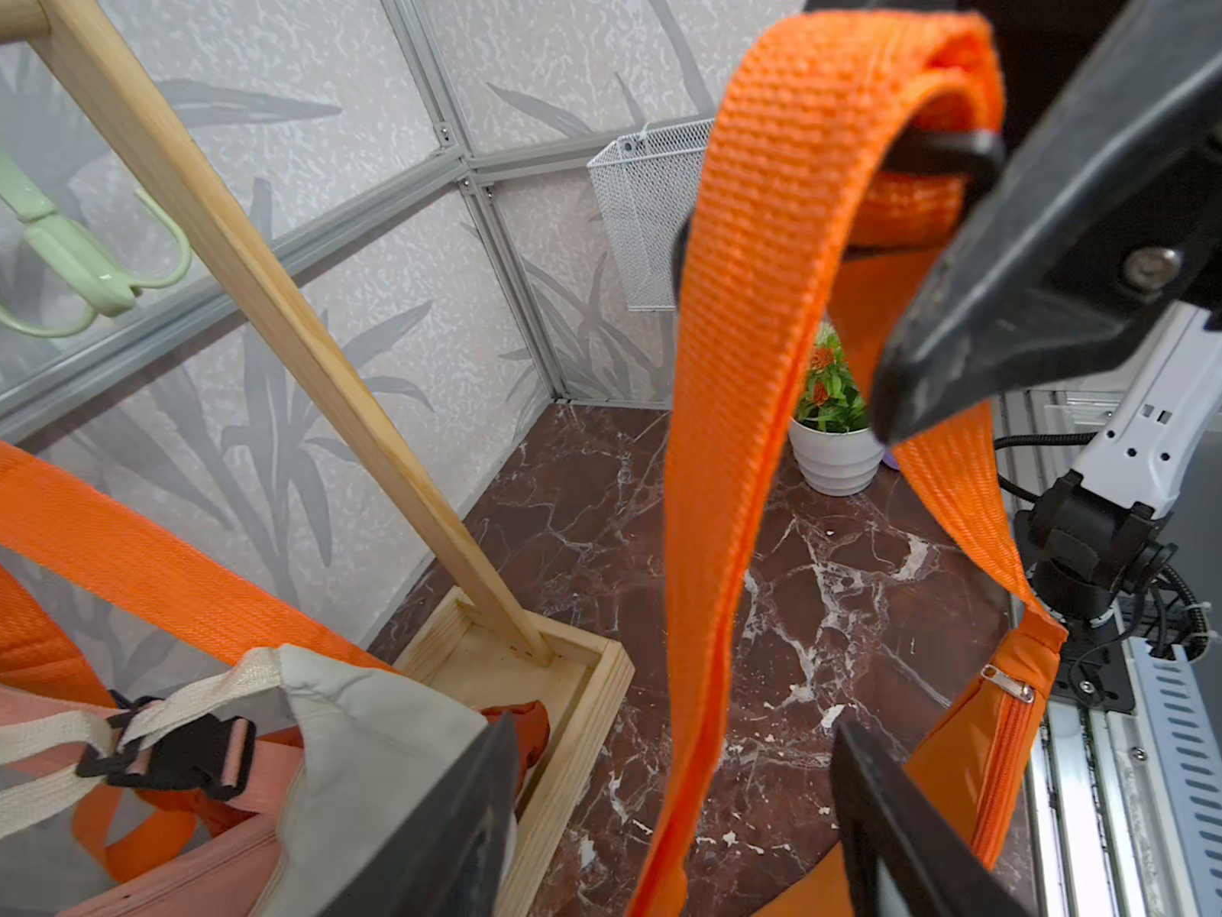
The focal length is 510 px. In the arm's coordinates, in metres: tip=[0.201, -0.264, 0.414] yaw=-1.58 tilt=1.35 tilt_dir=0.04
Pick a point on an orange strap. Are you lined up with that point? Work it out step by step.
Orange strap: at (842, 78)
Spot straight below the gripper: (674, 747)
Gap right in the picture ≈ 0.037 m
Gap up in the picture ≈ 0.020 m
Picture right, in the arm's axes = (cos(yaw), sin(yaw)) = (cos(-1.58), sin(-1.58)) = (-0.009, -1.000)
Picture up, in the arm's axes = (-sin(yaw), cos(yaw)) = (1.000, -0.009)
Move = gap right × picture right + gap up × picture up = 0.037 × (-0.009, -1.000) + 0.020 × (1.000, -0.009) = (0.020, -0.037) m
Target = tip + move = (0.201, -0.264) + (0.020, -0.037) = (0.221, -0.301) m
Distance to move = √(0.020² + (-0.037)²) = 0.042 m
Lined up (within 0.02 m)? 0.042 ≥ 0.02, so no
